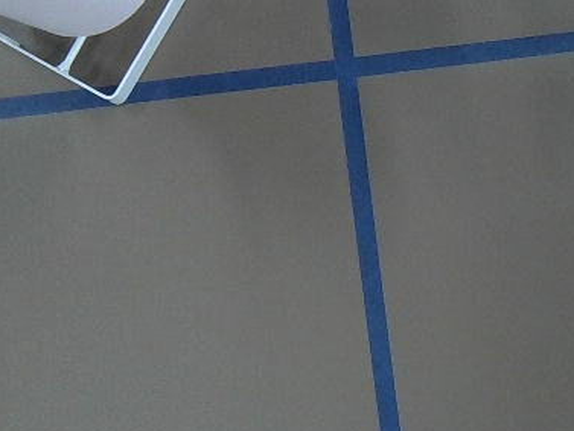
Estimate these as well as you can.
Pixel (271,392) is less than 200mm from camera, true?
No

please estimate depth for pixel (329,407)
~347mm

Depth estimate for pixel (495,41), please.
~344mm

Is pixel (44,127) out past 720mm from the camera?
No

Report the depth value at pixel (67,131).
~358mm

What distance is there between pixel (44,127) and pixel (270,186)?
~112mm

